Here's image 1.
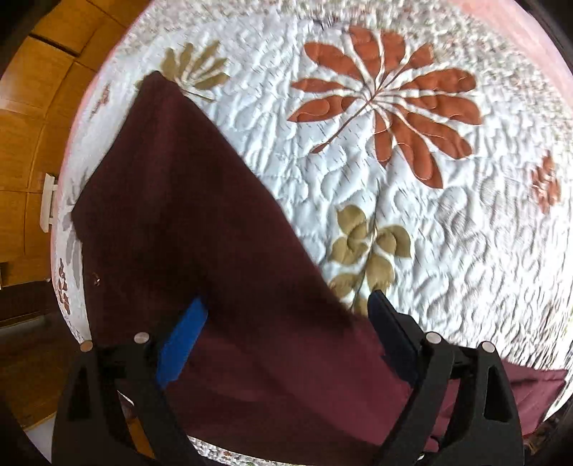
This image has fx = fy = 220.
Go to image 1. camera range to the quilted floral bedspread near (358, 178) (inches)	5.2
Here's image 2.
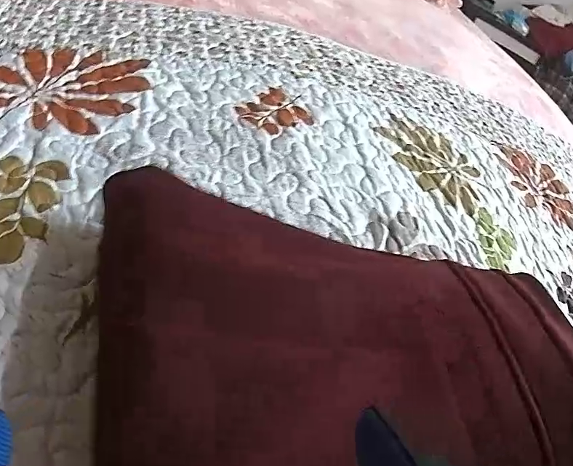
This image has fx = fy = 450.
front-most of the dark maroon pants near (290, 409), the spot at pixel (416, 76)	dark maroon pants near (290, 409)
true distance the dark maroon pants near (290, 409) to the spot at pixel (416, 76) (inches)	23.7
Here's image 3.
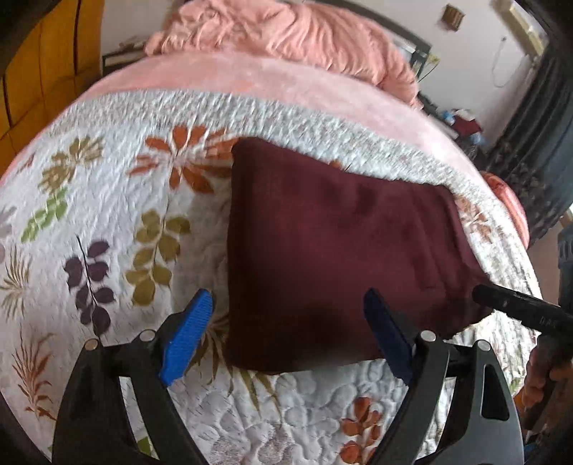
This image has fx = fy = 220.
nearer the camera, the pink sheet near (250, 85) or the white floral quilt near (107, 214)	white floral quilt
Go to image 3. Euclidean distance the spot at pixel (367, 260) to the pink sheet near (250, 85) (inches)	20.7
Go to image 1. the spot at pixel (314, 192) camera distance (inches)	5.4
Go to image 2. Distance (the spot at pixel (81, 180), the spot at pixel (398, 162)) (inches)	11.6
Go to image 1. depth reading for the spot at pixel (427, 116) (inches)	4.7
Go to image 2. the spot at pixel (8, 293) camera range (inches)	8.2
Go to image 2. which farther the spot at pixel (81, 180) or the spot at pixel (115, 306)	spot at pixel (81, 180)
